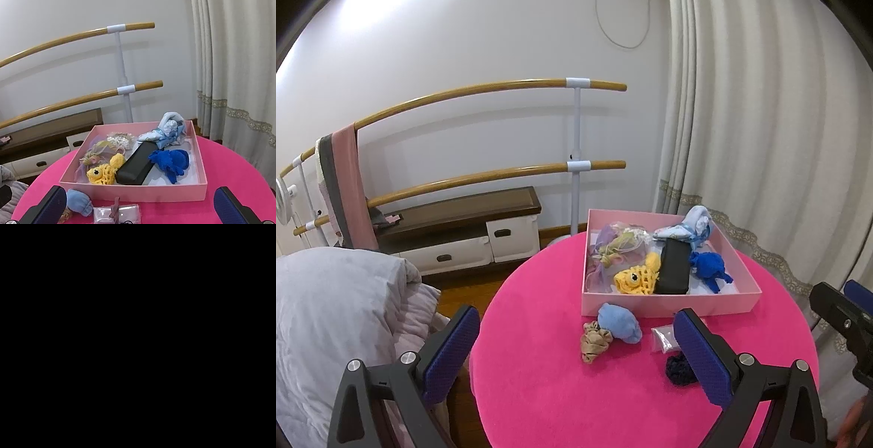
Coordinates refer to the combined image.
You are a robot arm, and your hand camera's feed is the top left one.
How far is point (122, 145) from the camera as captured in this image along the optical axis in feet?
1.367

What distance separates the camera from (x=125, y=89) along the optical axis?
122.8cm

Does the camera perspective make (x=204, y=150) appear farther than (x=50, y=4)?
No

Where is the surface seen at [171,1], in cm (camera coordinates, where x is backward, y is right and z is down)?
(-136.3, 29.7, -102.2)

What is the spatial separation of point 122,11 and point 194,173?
4.619ft

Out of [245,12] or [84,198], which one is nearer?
[84,198]

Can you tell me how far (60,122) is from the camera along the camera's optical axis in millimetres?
1396

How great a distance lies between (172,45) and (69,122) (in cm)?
113.9

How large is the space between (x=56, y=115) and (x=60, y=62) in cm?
47.3

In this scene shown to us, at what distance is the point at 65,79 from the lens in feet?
4.611

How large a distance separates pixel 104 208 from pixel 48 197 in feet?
0.676

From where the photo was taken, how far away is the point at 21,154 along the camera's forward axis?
1193 millimetres

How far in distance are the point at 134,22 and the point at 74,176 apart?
137.9 cm

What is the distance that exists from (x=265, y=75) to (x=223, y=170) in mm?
841

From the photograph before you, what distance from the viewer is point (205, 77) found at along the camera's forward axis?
1.407 m

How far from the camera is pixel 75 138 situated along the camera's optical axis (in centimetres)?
125.4

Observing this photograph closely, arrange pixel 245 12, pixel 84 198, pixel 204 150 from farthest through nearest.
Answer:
1. pixel 245 12
2. pixel 204 150
3. pixel 84 198

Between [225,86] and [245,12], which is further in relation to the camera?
[225,86]

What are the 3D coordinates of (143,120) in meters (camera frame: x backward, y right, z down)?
(-1.792, 0.058, 0.092)

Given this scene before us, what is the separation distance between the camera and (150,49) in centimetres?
151.9

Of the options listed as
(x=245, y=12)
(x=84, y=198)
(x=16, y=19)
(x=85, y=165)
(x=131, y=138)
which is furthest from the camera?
(x=16, y=19)

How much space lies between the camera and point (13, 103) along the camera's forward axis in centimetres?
132.5

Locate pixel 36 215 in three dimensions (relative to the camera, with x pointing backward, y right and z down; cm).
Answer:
(-6.5, -5.2, 5.0)
